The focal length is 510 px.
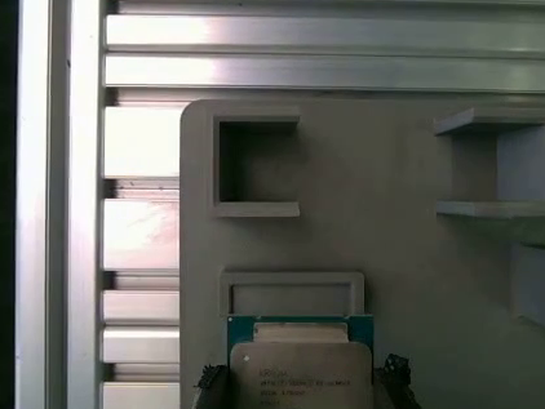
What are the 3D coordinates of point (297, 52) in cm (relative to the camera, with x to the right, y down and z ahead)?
(1.1, -6.7, 22.3)

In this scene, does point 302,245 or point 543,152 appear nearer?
point 543,152

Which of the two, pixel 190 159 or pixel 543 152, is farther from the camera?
pixel 190 159

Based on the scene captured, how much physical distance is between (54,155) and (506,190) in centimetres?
19.2

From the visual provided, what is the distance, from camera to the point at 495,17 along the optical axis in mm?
223

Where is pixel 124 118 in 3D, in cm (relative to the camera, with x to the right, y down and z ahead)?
(-6.4, -3.8, 22.0)

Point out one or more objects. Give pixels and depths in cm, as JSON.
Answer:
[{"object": "grey fixture plate", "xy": [439, 270], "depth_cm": 21.9}, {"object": "cpu", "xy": [300, 403], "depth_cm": 15.5}]

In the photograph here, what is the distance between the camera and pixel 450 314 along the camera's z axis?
0.22m

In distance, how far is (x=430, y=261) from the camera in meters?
0.22

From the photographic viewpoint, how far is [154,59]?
221 millimetres

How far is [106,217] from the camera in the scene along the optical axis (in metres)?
0.22

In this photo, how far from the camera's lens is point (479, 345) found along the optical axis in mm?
221

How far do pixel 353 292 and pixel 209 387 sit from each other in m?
0.08

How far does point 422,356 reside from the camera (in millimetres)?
220

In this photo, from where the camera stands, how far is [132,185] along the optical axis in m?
0.22

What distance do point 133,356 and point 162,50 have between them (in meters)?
0.13

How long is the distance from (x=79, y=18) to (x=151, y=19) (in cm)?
3.1
